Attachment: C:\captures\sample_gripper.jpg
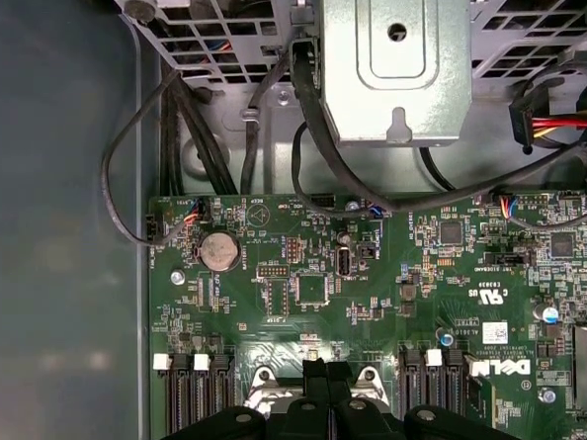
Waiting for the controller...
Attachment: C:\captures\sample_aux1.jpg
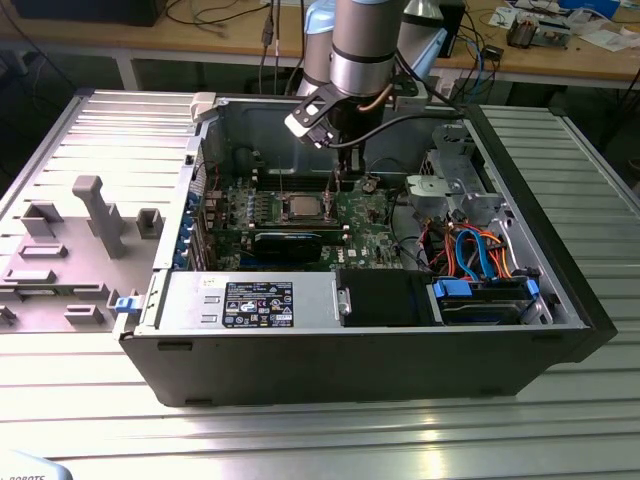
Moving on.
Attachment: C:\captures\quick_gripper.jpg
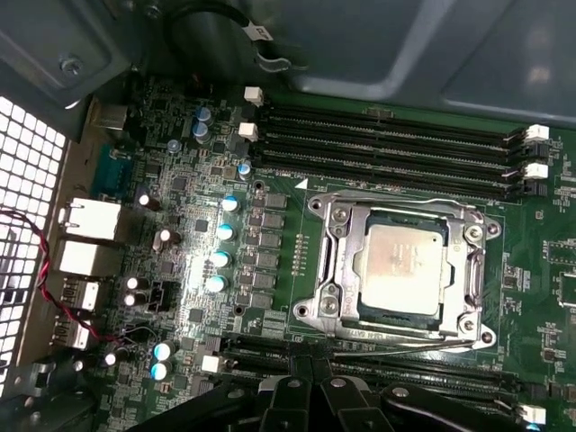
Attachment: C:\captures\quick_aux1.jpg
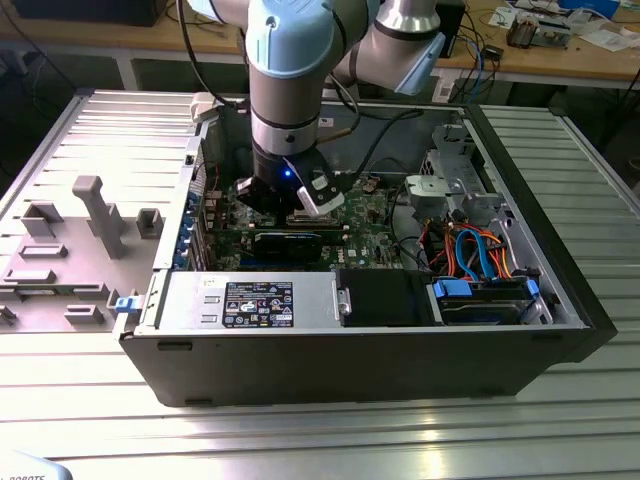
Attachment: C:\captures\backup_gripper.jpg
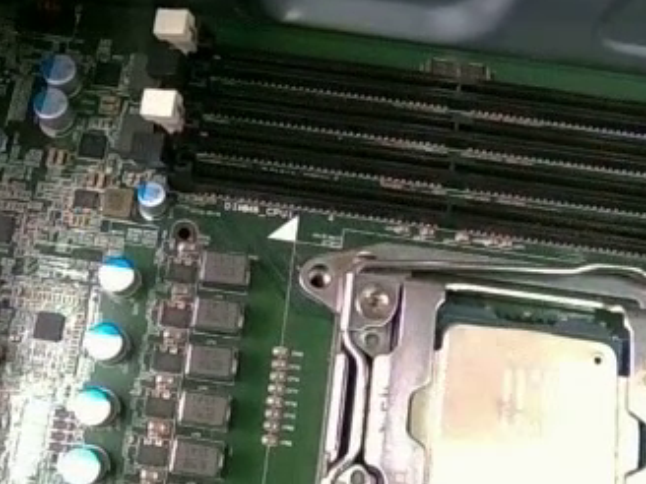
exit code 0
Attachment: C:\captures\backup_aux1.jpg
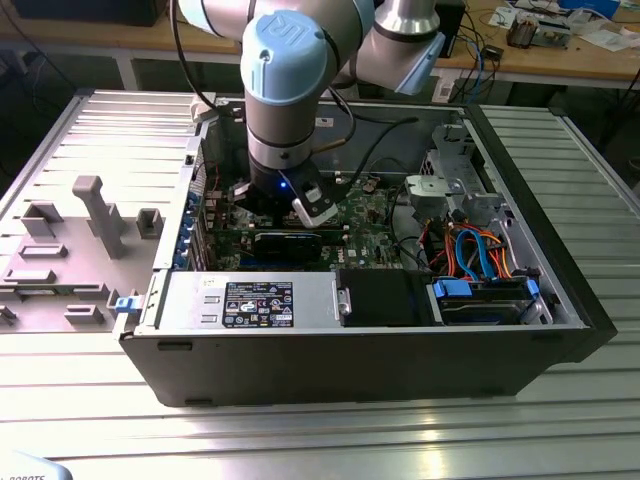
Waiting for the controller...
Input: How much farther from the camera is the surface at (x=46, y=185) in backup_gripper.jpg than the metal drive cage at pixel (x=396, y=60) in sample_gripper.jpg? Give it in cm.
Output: 5.1 centimetres.
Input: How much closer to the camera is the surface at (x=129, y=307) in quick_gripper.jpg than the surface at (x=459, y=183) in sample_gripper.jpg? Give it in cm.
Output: 3.6 centimetres.
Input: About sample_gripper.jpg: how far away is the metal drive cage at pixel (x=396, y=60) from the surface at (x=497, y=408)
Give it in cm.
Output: ~18.4 centimetres.
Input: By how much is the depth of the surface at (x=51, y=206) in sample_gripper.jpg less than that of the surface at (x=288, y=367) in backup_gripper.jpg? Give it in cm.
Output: 3.2 centimetres.
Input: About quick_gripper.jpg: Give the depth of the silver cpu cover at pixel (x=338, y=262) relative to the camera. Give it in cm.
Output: ~18.0 centimetres.
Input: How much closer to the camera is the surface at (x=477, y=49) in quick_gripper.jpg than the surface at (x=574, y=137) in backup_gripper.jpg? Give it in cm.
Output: 4.1 centimetres.
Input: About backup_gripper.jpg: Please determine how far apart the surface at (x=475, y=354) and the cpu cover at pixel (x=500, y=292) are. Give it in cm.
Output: ~1.6 centimetres.
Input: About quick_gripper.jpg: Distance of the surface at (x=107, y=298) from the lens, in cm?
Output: ~18.0 centimetres.
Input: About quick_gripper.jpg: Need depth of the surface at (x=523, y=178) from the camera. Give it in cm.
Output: ~18.1 centimetres.
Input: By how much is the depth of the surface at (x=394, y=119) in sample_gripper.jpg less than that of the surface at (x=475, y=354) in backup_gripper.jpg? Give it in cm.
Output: 4.4 centimetres.
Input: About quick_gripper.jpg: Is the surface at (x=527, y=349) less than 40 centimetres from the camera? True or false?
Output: True.
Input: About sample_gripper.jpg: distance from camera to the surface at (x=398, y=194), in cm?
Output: ~20.7 centimetres.
